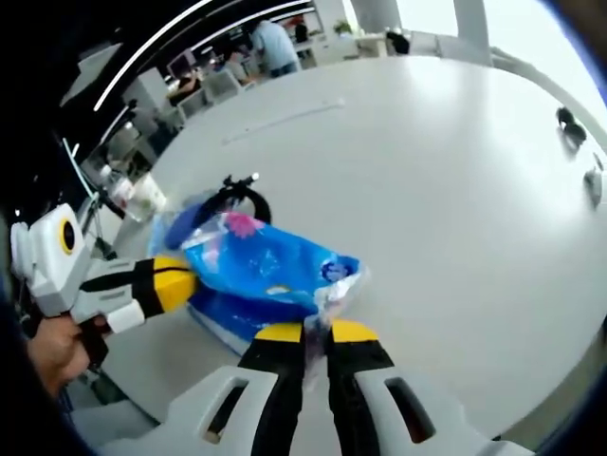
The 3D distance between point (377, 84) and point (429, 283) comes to 514 millimetres.
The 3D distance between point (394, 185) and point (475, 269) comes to 130 millimetres.
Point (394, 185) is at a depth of 215 millimetres.
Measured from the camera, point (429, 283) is 149 millimetres away.
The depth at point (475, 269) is 139 millimetres.
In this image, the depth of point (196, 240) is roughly 147 millimetres.
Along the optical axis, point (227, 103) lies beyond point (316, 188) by 492 millimetres.
